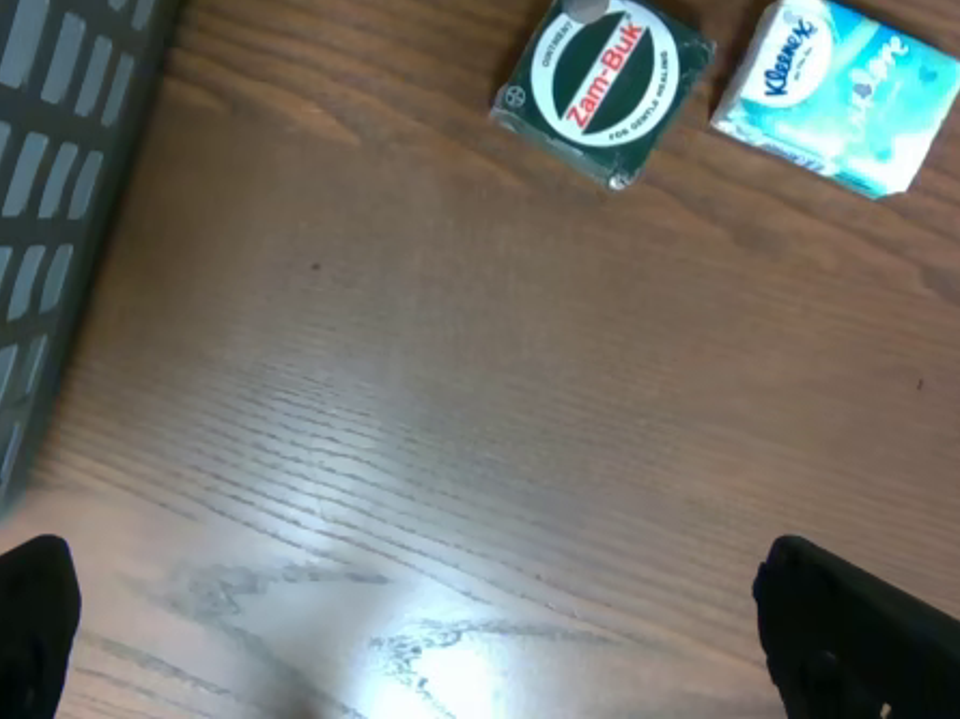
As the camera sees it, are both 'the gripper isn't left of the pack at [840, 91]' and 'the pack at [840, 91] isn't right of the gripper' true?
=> no
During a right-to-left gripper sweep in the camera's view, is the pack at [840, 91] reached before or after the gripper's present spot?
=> before
